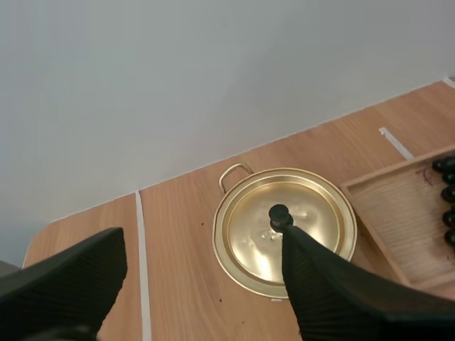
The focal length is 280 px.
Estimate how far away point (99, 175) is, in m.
0.473
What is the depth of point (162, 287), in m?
0.397
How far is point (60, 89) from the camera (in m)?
0.349
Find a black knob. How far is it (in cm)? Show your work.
Pixel: (280, 213)
Endpoints: (270, 223), (289, 213)
Apparent size = √((289 − 270)² + (223 − 213)²) = 21 px
Physical size ≈ 2.5 cm
Depth = focal length × physical size / apparent size = 280 × 2.5 / 21 = 33.3 cm
